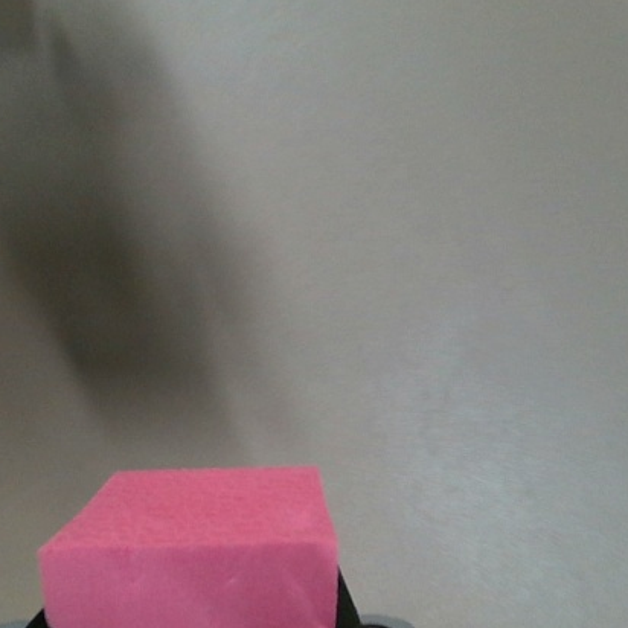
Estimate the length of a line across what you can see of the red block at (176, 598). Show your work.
True size ≈ 5.7 cm
Edge pixels: (44, 598), (336, 598)
Apparent size = 336 - 44 = 292 px
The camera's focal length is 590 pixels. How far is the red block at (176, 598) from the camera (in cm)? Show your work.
Depth = focal length · true size / apparent size = 590 · 5.7 / 292 = 11.5 cm
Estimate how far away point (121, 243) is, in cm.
30.7
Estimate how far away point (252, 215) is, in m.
0.30
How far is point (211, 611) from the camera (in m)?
0.11
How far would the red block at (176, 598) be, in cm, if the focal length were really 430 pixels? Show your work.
Depth = focal length · true size / apparent size = 430 · 5.7 / 292 = 8.4 cm
